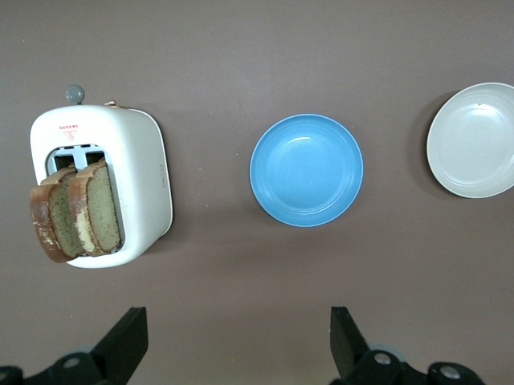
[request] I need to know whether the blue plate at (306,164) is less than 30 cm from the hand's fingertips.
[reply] no
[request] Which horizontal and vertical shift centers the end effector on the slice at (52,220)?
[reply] left 22.5 cm, then up 1.8 cm
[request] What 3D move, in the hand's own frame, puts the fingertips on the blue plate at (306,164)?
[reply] right 9.4 cm, then up 8.3 cm, then forward 40.7 cm
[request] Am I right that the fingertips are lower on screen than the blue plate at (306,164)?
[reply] yes
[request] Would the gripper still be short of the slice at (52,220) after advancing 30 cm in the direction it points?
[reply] no
